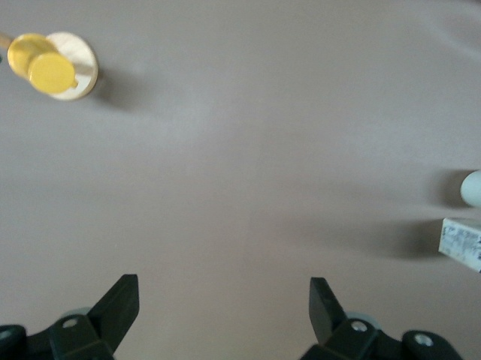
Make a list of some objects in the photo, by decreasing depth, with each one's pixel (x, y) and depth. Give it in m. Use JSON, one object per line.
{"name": "white round plate", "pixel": [71, 46], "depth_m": 0.573}
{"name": "white box", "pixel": [460, 238], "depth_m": 0.546}

